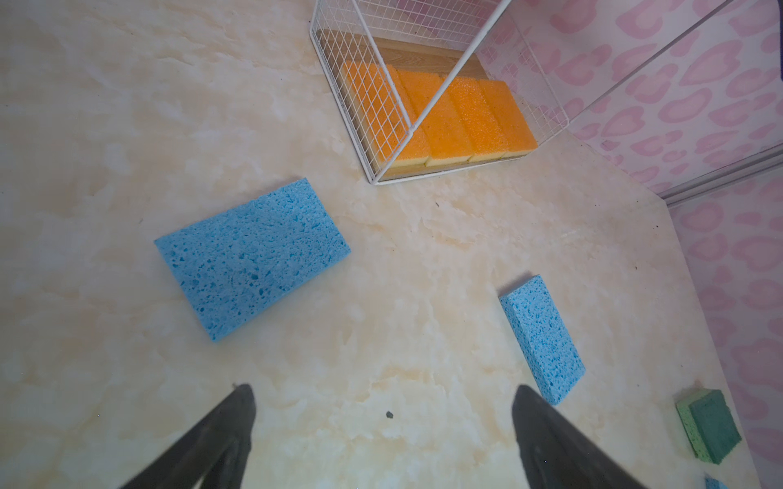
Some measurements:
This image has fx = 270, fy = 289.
Operator: The arm nudges the orange sponge at pixel (496,90) directly toward the green sponge at pixel (705,415). In which image direction does the orange sponge at pixel (496,90) move, right or left?
Robot: right
Operator: If the gripper were directly over the green sponge at pixel (705,415) but should be over the orange sponge at pixel (496,90), which way should it shift to correct the error, left or right?
Robot: left
Operator: When painting this scene from back to front, would the orange sponge at pixel (496,90) be painted before the blue sponge at pixel (246,255)?
Robot: yes
Operator: If a photographer sorted just the orange sponge at pixel (496,90) and the blue sponge at pixel (246,255) into near and far layers, would the blue sponge at pixel (246,255) go in the background or the foreground?
Robot: the foreground
